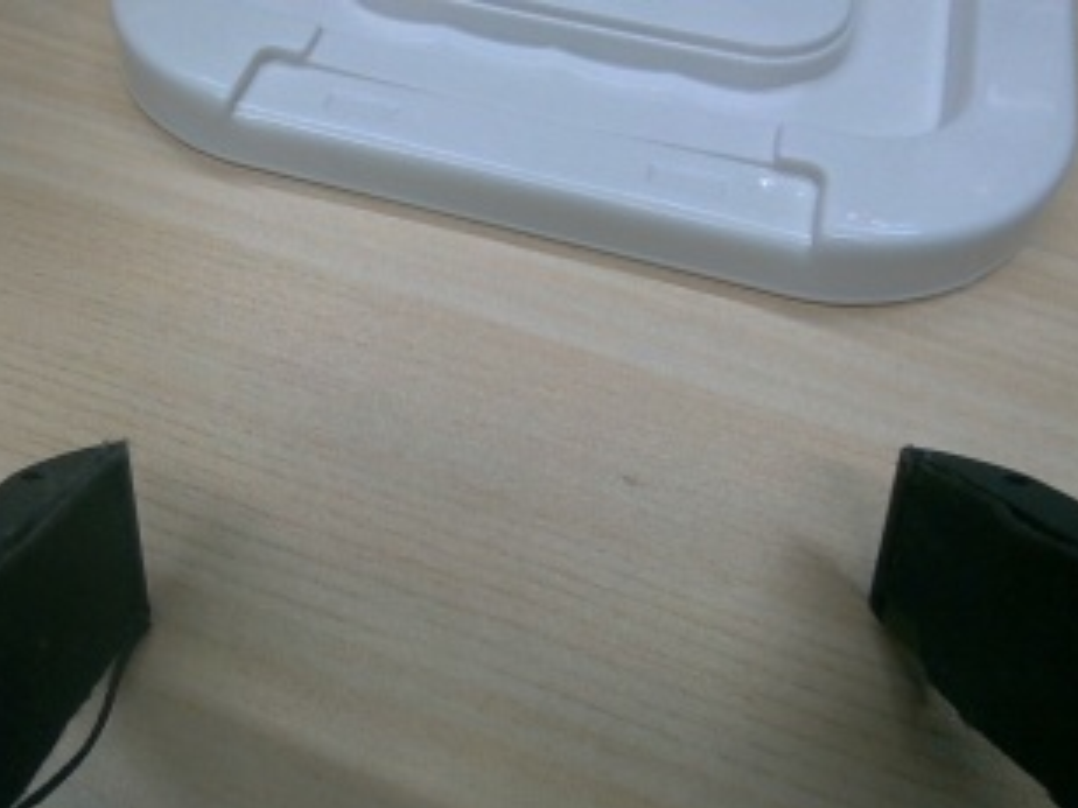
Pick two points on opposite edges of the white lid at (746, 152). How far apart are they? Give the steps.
Physical size ≈ 13.8 cm
Opposite edges: (208, 152), (1072, 152)
Size in pixels = 1072 − 208 = 864 px
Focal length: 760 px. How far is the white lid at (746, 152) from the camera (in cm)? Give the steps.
Depth = focal length × physical size ÷ size in pixels = 760 × 13.8 ÷ 864 = 12.1 cm
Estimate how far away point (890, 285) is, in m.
0.114
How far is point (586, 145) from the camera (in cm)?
11.9
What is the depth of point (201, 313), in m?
0.117
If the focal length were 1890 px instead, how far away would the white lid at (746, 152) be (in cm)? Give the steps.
Depth = focal length × physical size ÷ size in pixels = 1890 × 13.8 ÷ 864 = 30.2 cm
